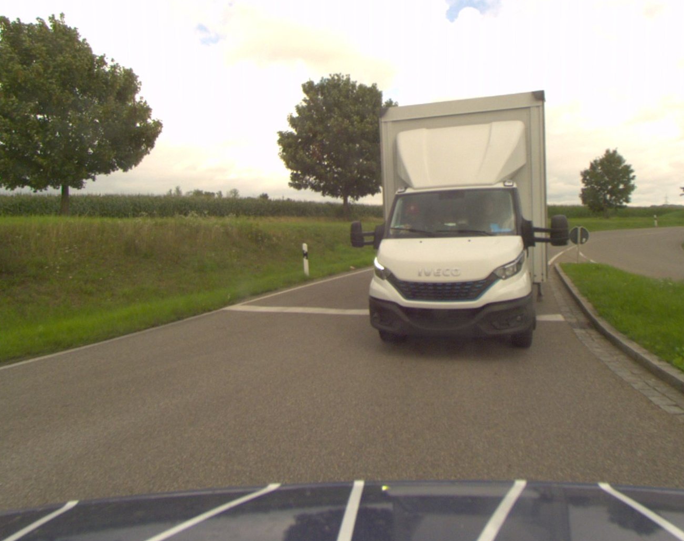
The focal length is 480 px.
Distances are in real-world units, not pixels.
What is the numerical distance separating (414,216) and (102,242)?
9390 mm

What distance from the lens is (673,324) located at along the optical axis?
6659 mm

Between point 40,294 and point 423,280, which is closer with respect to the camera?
point 423,280

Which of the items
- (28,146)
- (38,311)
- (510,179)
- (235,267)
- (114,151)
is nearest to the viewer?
(510,179)

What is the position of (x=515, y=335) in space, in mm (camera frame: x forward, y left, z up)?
(5799, -2130, -774)

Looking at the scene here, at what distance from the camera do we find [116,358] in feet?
22.5

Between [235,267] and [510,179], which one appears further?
[235,267]

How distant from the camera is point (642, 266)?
16.9 meters

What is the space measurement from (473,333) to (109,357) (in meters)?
4.99

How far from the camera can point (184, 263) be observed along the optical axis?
14.4 m

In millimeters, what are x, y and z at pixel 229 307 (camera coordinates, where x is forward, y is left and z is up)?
(10379, 2381, -772)

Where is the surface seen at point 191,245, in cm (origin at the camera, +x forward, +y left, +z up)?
(1546, 478, 83)

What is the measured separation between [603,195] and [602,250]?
37.2m

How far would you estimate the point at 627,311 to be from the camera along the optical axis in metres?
7.48

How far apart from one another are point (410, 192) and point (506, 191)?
1.48 m

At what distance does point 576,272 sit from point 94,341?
1183 centimetres

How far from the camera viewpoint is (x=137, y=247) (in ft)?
44.1

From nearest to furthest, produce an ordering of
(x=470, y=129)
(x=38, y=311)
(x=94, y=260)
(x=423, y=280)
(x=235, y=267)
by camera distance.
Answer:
1. (x=423, y=280)
2. (x=470, y=129)
3. (x=38, y=311)
4. (x=94, y=260)
5. (x=235, y=267)

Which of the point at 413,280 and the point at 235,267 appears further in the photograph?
the point at 235,267

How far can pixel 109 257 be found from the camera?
12830 millimetres

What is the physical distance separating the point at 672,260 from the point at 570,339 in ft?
53.6

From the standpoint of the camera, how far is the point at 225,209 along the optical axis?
39.6m

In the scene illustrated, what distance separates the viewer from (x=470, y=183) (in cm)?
710
